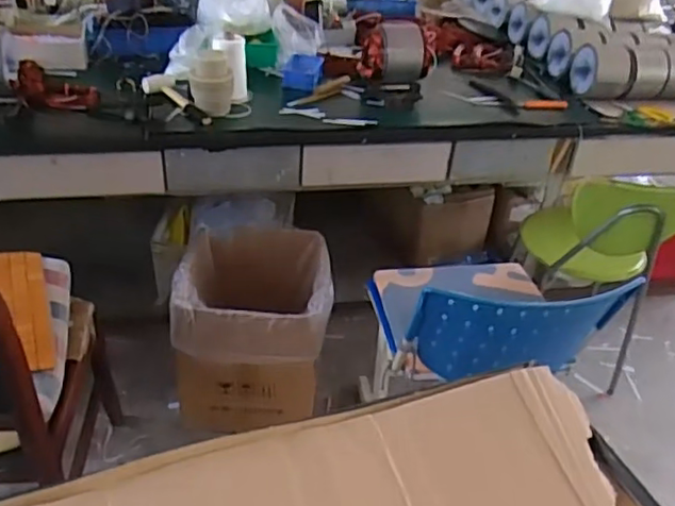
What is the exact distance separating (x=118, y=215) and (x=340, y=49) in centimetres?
92.5

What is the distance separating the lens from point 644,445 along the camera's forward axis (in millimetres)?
1954

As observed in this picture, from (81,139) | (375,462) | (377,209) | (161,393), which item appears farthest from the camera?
(377,209)

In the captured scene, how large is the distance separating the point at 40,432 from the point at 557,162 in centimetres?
157.3

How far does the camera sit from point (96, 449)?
169.9cm

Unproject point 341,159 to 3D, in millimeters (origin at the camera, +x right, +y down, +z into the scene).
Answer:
(11, -264, 1873)

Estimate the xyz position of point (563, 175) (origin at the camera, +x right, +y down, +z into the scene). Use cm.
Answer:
(69.7, -23.8, 203.6)

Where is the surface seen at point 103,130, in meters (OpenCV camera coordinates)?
(-0.606, -0.319, 1.713)

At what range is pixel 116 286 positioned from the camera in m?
2.076

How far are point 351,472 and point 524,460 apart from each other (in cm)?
21.5

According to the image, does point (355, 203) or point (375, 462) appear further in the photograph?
point (355, 203)

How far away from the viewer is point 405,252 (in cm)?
253.4

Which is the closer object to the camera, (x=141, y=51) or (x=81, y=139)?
(x=81, y=139)

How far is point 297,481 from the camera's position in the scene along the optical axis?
0.748 meters

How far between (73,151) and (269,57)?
677 millimetres

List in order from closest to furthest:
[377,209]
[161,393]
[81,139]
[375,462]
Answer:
[375,462] < [81,139] < [161,393] < [377,209]

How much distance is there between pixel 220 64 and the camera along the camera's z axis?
170.5 cm

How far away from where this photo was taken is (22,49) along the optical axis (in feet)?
6.054

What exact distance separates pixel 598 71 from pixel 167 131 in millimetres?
1320

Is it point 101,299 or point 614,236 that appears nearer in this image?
point 614,236

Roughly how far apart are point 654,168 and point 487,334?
1.223 m

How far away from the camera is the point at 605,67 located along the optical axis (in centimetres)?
208.5

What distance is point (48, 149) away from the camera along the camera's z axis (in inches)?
67.01
